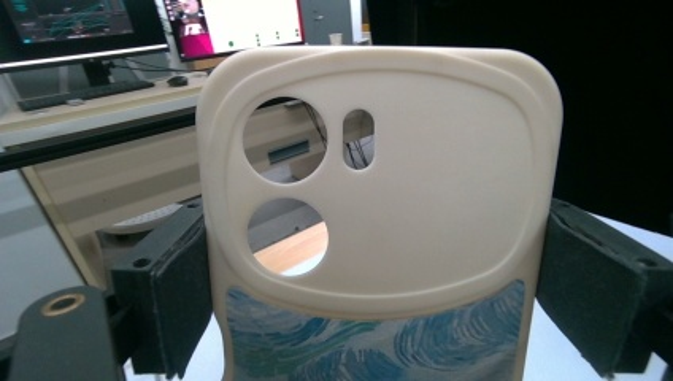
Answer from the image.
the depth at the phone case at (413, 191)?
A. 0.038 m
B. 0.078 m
B. 0.078 m

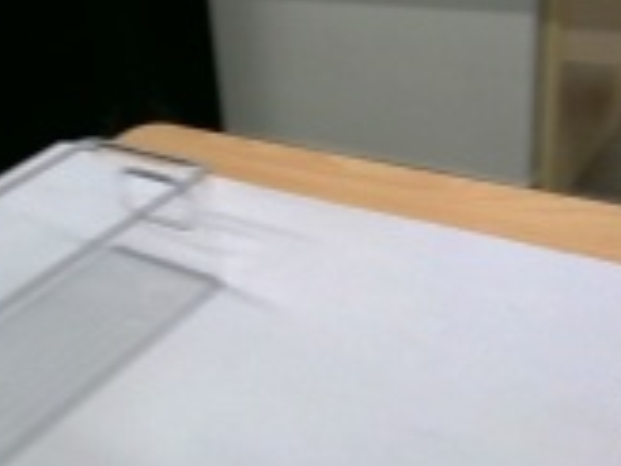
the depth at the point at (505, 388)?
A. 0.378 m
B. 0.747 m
A. 0.378 m

